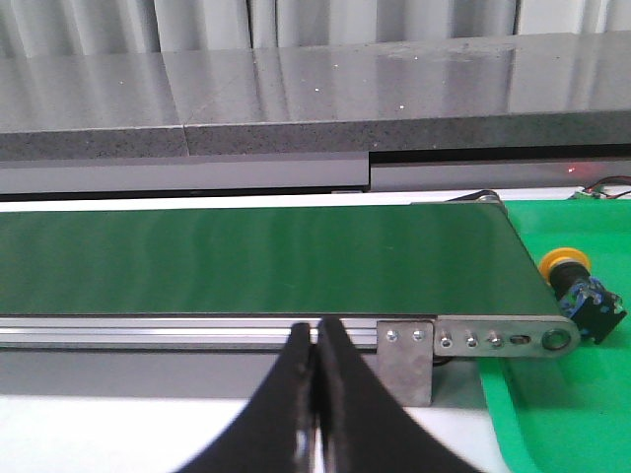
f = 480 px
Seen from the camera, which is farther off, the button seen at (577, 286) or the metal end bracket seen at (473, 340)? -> The button.
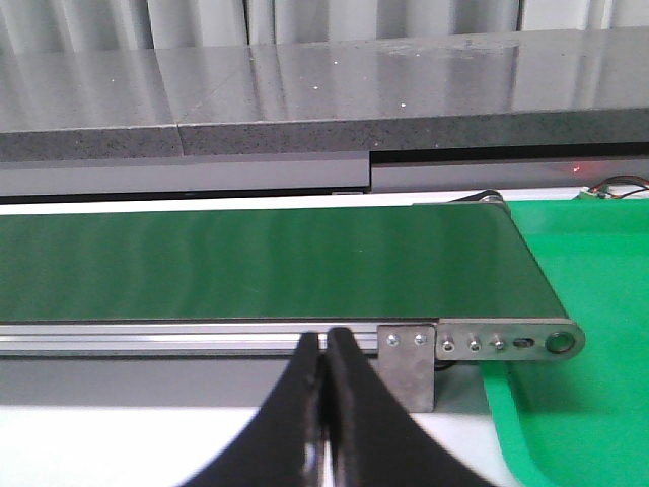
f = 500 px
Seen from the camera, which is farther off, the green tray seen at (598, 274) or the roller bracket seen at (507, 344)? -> The green tray.
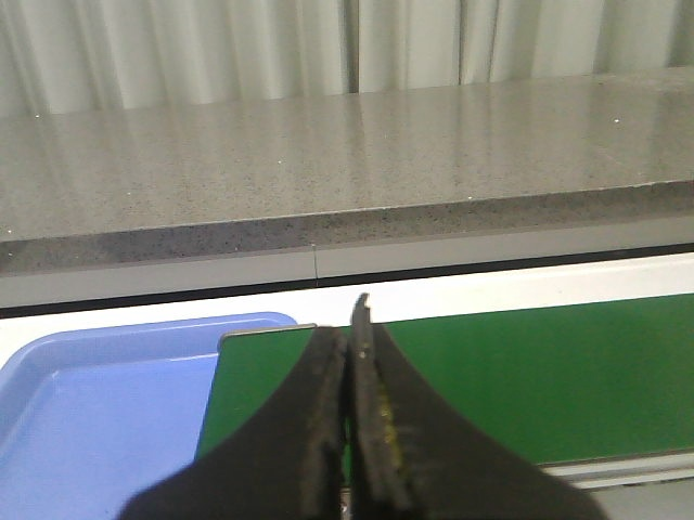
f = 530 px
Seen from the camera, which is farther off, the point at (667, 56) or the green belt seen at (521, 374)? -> The point at (667, 56).
